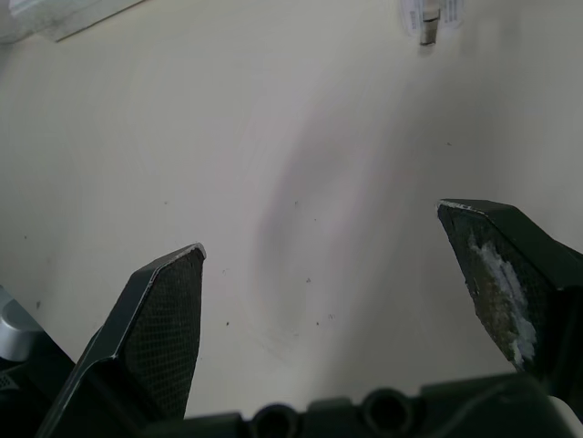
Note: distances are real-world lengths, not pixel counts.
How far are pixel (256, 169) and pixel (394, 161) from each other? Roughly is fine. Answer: 0.06 m
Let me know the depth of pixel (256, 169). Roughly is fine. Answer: 0.16 m
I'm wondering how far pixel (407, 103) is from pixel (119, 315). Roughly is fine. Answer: 0.12 m
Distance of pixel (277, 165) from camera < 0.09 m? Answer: No
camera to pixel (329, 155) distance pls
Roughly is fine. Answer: 0.15 m
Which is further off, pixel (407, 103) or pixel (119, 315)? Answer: Pixel (407, 103)
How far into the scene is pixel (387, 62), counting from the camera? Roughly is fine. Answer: 0.15 m
